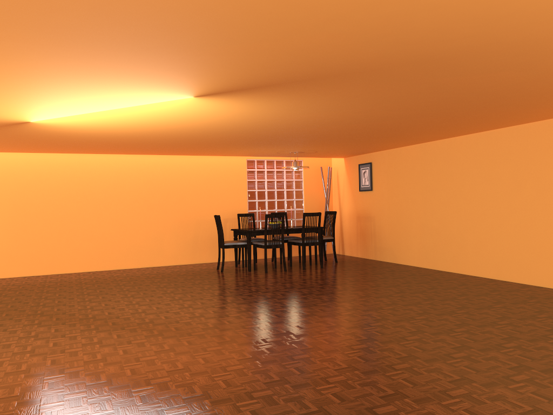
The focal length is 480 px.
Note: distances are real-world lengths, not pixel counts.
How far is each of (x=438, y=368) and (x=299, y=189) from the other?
6.07m

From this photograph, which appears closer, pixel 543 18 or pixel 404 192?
pixel 543 18

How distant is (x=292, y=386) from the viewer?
2.44 m

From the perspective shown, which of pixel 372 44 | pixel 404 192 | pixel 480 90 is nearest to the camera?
pixel 372 44

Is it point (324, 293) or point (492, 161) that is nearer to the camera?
point (324, 293)

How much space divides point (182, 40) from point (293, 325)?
227cm

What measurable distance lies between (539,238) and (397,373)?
3234mm

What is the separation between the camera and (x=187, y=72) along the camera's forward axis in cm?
282

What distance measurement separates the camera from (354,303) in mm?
4399

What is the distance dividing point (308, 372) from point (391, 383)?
450mm

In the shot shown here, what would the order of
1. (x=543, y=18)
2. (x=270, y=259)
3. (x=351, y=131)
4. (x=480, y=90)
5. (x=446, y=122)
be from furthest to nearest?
(x=270, y=259), (x=351, y=131), (x=446, y=122), (x=480, y=90), (x=543, y=18)

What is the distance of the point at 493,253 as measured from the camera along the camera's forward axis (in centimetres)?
552

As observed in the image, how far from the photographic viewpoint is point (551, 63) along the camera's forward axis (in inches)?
111

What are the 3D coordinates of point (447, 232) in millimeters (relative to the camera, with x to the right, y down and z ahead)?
(2207, 324, 6184)

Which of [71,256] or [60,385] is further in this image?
[71,256]

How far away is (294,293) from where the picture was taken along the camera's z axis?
4.96 m

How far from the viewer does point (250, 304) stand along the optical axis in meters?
4.47

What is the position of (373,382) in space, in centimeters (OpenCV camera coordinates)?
(50, 90, 246)

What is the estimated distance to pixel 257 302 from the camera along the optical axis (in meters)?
4.56

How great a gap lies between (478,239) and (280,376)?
3.99 m

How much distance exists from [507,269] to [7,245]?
6.51 meters

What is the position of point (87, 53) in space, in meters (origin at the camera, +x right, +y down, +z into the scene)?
(-0.96, -0.78, 2.43)

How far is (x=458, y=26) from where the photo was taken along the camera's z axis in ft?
7.18
